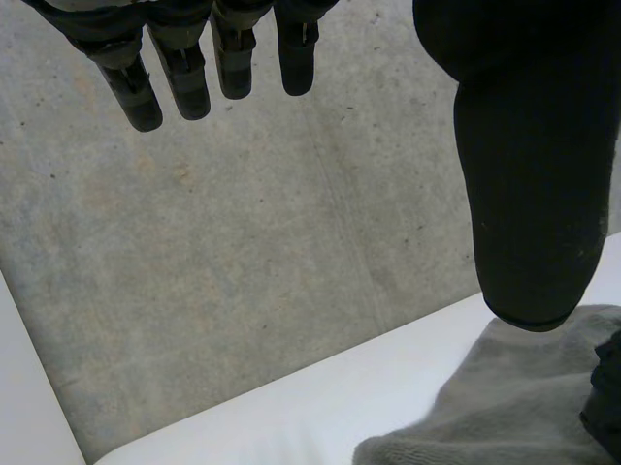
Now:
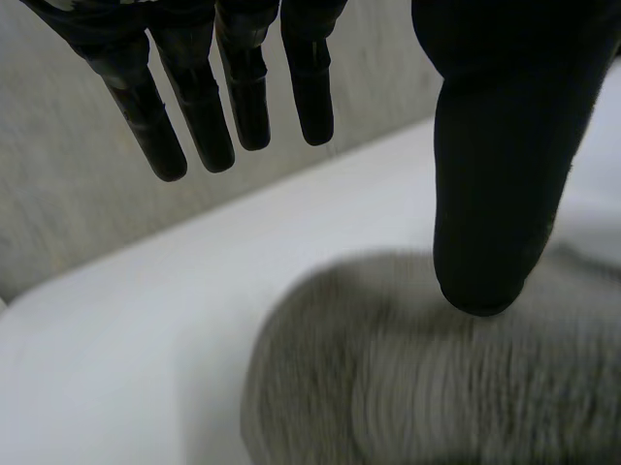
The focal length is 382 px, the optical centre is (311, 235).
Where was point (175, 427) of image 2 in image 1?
out of view
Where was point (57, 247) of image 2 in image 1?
[136, 413]
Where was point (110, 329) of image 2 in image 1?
out of view
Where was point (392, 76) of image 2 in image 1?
[435, 257]
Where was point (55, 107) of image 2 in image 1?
[153, 298]
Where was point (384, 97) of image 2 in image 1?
[429, 276]
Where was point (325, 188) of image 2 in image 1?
[371, 369]
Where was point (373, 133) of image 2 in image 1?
[420, 308]
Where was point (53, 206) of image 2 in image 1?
[139, 378]
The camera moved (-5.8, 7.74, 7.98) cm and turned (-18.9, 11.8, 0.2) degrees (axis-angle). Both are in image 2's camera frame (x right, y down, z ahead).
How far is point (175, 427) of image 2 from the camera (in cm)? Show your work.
Same point in image 1: out of view, so can't triangulate
Estimated depth ≈ 27.8 cm
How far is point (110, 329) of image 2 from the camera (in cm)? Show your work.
Same point in image 1: out of view, so can't triangulate
Estimated depth ≈ 41.5 cm
